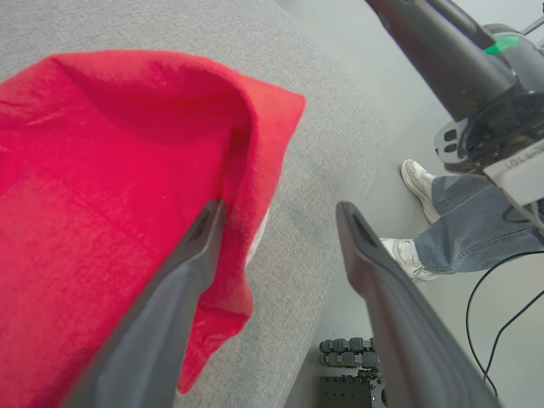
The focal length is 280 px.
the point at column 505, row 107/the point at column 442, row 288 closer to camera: point at column 505, row 107
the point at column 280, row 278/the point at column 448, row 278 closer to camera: point at column 280, row 278
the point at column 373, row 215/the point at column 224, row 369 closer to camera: point at column 224, row 369
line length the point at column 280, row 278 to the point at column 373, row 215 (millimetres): 651
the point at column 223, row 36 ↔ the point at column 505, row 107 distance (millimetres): 262
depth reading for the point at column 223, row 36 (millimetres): 275
